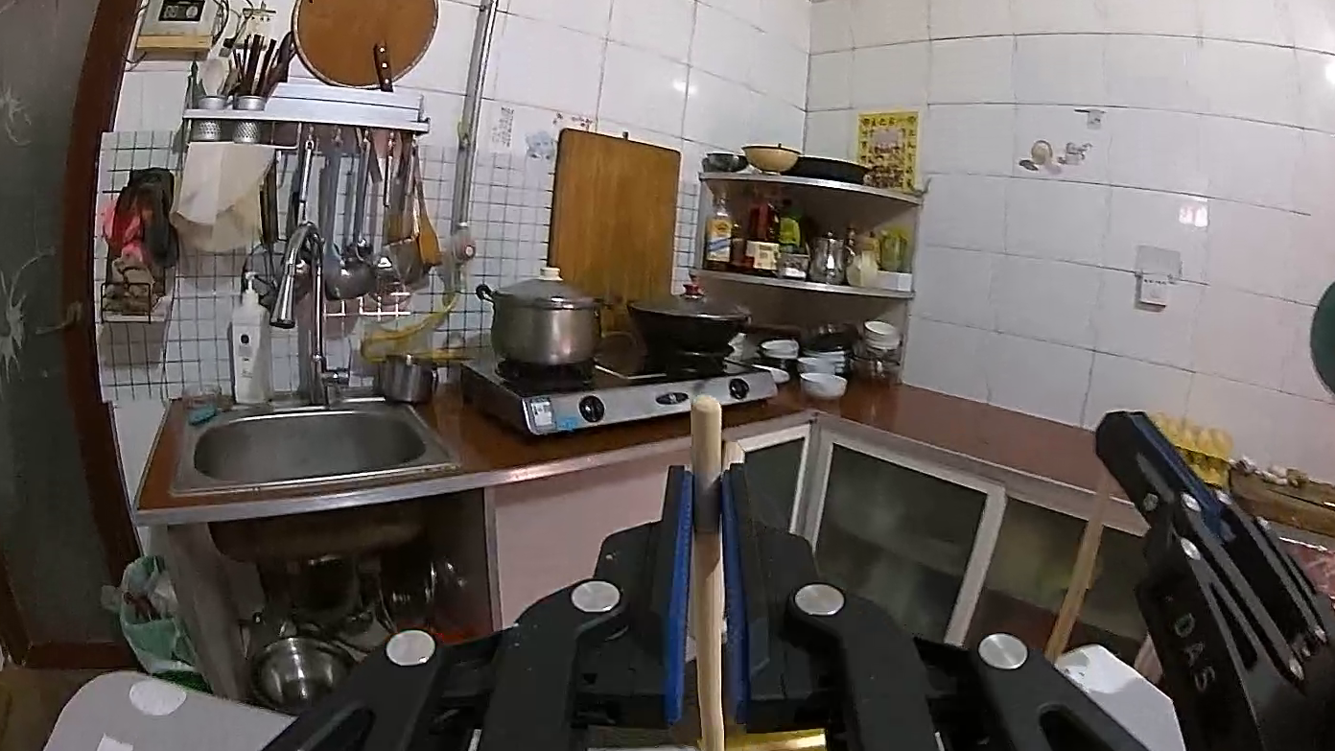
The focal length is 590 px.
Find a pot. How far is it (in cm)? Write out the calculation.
Position in the image: (542, 318)
Opposite edges: (491, 334), (599, 306)
Size in pixels = √((599 − 491)² + (334 − 306)²) = 112 px
Actual size ≈ 23.9 cm
Distance = focal length × actual size / size in pixels = 590 × 23.9 / 112 = 125.9 cm
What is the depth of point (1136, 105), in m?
1.314
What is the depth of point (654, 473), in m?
1.262
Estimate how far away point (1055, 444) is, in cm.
134.1
